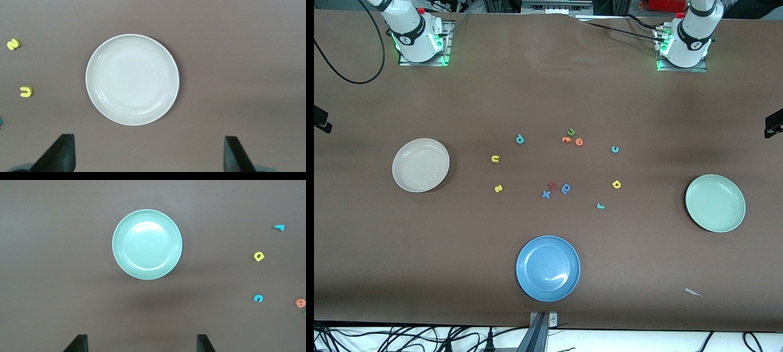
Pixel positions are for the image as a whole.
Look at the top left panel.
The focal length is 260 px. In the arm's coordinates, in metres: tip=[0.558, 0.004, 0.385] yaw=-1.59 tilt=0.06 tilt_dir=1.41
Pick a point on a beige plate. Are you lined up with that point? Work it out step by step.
Beige plate: at (132, 79)
Where the gripper would land: (172, 59)
Error right in the image ≈ -0.089 m
Error up in the image ≈ -0.048 m
Image right, in the arm's axes = (cos(yaw), sin(yaw)) = (cos(-1.59), sin(-1.59)) = (-0.019, -1.000)
Image up, in the arm's axes = (-sin(yaw), cos(yaw)) = (1.000, -0.019)
Move = error right × image right + error up × image up = -0.089 × (-0.019, -1.000) + (-0.048) × (1.000, -0.019) = (-0.046, 0.090) m
Target = tip + move = (0.558, 0.004) + (-0.046, 0.090) = (0.512, 0.094) m
Distance to move = √((-0.046)² + 0.090²) = 0.101 m
Lined up (within 0.02 m)? 0.101 ≥ 0.02, so no
